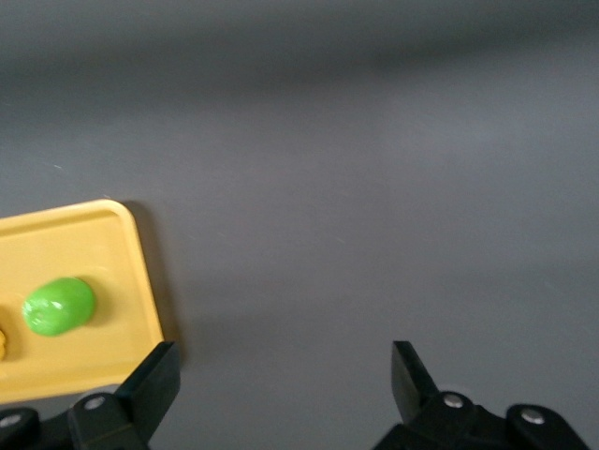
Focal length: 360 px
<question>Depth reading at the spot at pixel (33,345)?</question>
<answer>54.7cm.</answer>
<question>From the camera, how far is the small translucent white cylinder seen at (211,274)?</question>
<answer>Not in frame.</answer>
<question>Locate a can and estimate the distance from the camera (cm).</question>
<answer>Can not found.</answer>
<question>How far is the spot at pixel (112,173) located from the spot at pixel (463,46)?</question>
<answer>49.9cm.</answer>
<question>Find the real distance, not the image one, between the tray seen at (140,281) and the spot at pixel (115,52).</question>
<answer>31.1cm.</answer>
